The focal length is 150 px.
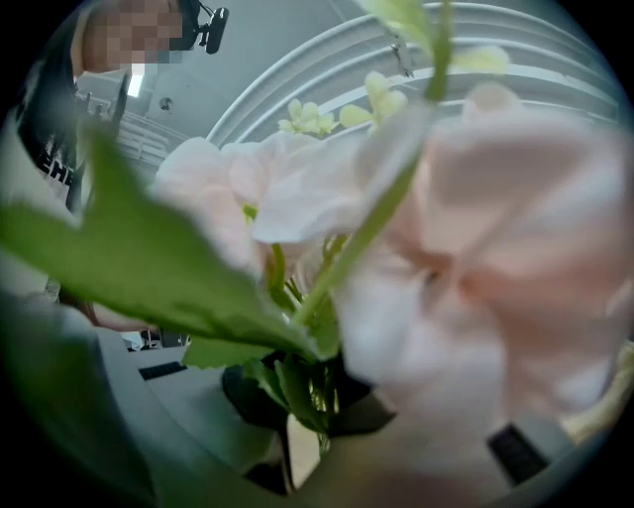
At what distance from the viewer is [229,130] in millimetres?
737
